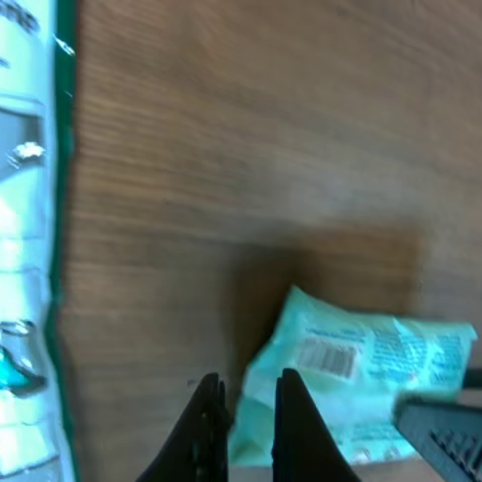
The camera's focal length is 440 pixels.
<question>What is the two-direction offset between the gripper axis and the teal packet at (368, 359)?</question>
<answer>Right by 5.2 cm, down by 5.9 cm.</answer>
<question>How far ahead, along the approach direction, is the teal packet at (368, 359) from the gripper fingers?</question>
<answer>~7.9 cm.</answer>
